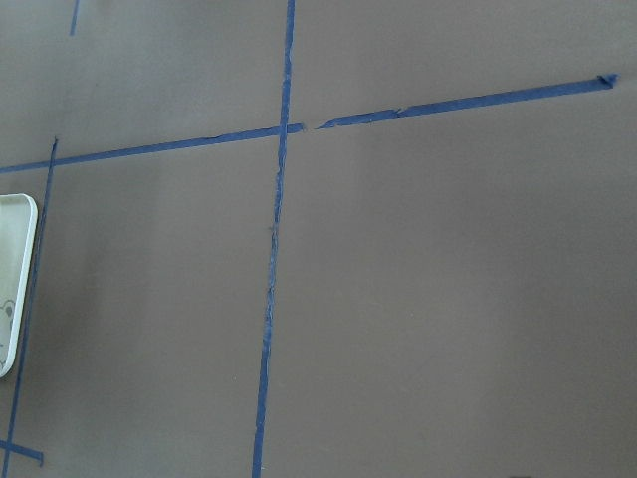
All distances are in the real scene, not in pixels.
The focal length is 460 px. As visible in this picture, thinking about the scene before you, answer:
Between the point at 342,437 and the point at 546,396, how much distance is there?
17.6 cm

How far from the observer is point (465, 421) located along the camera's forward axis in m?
0.372

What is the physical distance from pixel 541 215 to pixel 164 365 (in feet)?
1.373

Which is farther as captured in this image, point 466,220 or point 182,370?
point 182,370

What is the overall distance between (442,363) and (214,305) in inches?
9.82

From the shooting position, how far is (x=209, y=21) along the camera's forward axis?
22.83 inches

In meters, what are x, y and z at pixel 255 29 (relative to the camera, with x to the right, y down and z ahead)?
(-0.076, -0.246, 0.543)

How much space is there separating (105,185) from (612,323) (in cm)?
59.2

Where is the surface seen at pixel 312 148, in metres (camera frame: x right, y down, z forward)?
(-0.008, -0.092, 0.481)

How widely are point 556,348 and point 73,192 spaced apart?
2.043 ft

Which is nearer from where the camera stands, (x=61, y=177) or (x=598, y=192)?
(x=598, y=192)

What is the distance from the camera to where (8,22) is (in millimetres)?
809

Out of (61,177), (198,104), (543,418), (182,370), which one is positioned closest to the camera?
(543,418)

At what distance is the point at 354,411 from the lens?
1.361ft

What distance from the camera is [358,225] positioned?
1.452 feet

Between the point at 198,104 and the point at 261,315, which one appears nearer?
the point at 261,315

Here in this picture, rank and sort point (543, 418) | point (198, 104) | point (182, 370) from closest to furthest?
point (543, 418) → point (182, 370) → point (198, 104)

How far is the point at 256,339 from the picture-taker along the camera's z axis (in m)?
0.473

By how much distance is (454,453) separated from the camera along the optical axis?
1.221 feet

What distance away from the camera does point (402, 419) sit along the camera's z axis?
15.54 inches

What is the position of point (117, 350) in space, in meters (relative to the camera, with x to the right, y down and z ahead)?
(-0.245, 0.137, 0.558)

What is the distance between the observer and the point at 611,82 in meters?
0.365

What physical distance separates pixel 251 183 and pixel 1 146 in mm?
515
